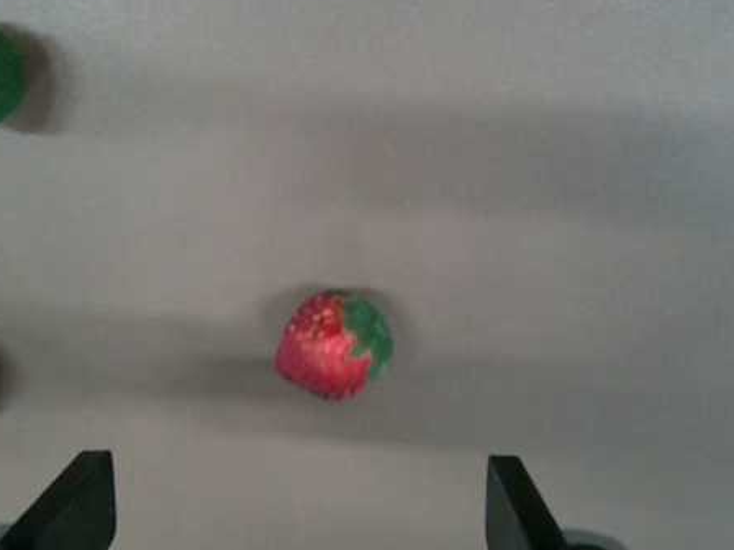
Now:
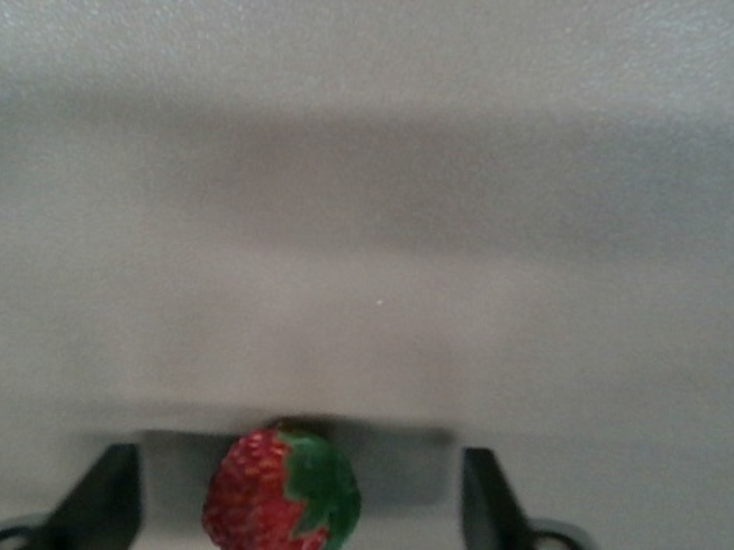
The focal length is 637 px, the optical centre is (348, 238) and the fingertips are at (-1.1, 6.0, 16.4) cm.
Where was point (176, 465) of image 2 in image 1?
[258, 326]
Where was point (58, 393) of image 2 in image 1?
[170, 276]
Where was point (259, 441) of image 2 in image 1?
[320, 300]
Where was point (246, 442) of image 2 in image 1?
[311, 301]
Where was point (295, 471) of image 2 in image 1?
[347, 317]
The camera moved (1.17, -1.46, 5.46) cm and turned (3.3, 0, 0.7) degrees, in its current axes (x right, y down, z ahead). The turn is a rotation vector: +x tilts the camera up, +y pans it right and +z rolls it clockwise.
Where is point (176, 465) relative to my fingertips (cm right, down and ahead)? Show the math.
Same point in image 1: (258, 326)
Lens distortion: small
With the camera's turn undone = (258, 326) rotated by (-3.3, 0, -0.7) degrees = (258, 365)
Parallax in y = 365 - 465 = -100 px
Pixels from centre = 365 - 238 = 127 px
Depth = (focal length * move down - pixels from centre * move ahead) / parallax = (637 * (-1.46) - 127 * 5.46) / (-100) = (-930.02 - 693.42) / (-100) = -1623.44 / (-100) = 16.2 cm
Right of the camera = (x - centre x) * depth / focal length = (176 - 348) * 16.2 / 637 = -4.4 cm
Down from the camera = (y - centre y) * depth / focal length = (465 - 238) * 16.2 / 637 = 5.8 cm
From the fingertips = (right, down, depth) - fingertips = (-4.4, 5.8, 16.2) - (-1.1, 6.0, 16.4) = (-3.3, -0.2, -0.2) cm
Between the fingers? maybe
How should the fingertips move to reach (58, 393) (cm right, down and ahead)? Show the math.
Same point in image 1: (170, 276)
Lens distortion: small
With the camera's turn undone = (170, 276) rotated by (-3.3, 0, -0.7) degrees = (170, 315)
Parallax in x = 170 - 58 = 112 px
Pixels from centre = 170 - 348 = -178 px
Depth = (focal length * move right - pixels from centre * move ahead) / parallax = (637 * 1.17 - (-178) * 5.46) / 112 = (745.29 - (-971.88)) / 112 = 1717.17 / 112 = 15.3 cm
Right of the camera = (x - centre x) * depth / focal length = (58 - 348) * 15.3 / 637 = -7.0 cm
Down from the camera = (y - centre y) * depth / focal length = (393 - 238) * 15.3 / 637 = 3.7 cm
From the fingertips = (right, down, depth) - fingertips = (-7.0, 3.7, 15.3) - (-1.1, 6.0, 16.4) = (-5.9, -2.3, -1.1) cm
Between the fingers? no
